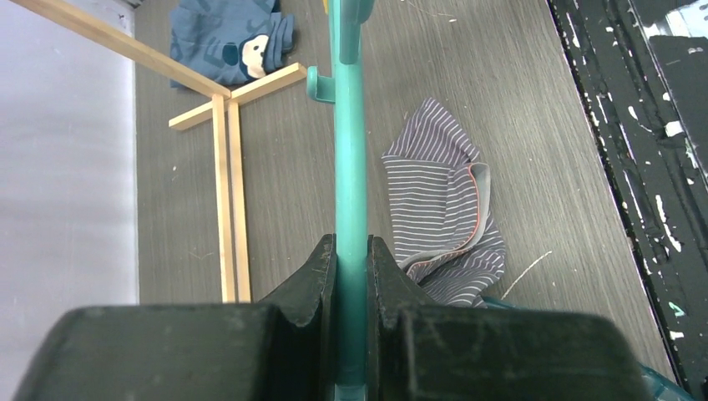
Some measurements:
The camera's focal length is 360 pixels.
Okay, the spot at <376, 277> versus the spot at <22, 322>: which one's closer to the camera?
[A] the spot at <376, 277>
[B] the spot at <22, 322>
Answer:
[A]
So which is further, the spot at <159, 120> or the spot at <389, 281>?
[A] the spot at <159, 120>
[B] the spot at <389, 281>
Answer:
[A]
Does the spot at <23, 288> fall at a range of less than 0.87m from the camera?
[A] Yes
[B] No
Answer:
[A]
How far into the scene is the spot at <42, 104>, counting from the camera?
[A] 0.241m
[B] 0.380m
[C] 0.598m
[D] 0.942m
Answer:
[C]
